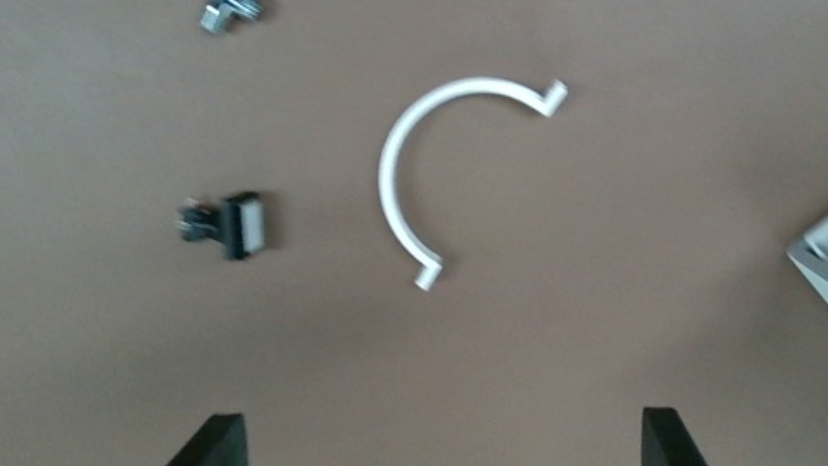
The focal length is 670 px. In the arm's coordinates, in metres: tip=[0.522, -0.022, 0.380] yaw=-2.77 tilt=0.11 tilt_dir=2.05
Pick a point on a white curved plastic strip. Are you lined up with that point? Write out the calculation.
White curved plastic strip: pixel (390, 170)
Spot straight below the gripper: (471, 153)
Gap right in the image: about -0.064 m
Gap up in the image: about -0.009 m
Image right, in the arm's axes = (cos(yaw), sin(yaw)) = (cos(-2.77), sin(-2.77)) = (-0.932, -0.363)
Image up, in the arm's axes = (-sin(yaw), cos(yaw)) = (0.363, -0.932)
Move = gap right * image right + gap up * image up = -0.064 * (-0.932, -0.363) + (-0.009) * (0.363, -0.932) = (0.056, 0.032) m
New position = tip + move = (0.522, -0.022) + (0.056, 0.032) = (0.578, 0.010) m
Distance to move = sqrt(0.056^2 + 0.032^2) = 0.064 m
Lined up (within 0.02 m)? 0.064 >= 0.02, so no
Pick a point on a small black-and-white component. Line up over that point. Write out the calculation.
Small black-and-white component: pixel (235, 225)
Spot straight below the gripper: (471, 153)
Gap right in the image: about -0.185 m
Gap up in the image: about -0.048 m
Image right, in the arm's axes = (cos(yaw), sin(yaw)) = (cos(-2.77), sin(-2.77)) = (-0.932, -0.363)
Image up, in the arm's axes = (-sin(yaw), cos(yaw)) = (0.363, -0.932)
Move = gap right * image right + gap up * image up = -0.185 * (-0.932, -0.363) + (-0.048) * (0.363, -0.932) = (0.155, 0.112) m
New position = tip + move = (0.522, -0.022) + (0.155, 0.112) = (0.677, 0.090) m
Distance to move = sqrt(0.155^2 + 0.112^2) = 0.191 m
Lined up before the move (within 0.02 m)? 0.191 >= 0.02, so no
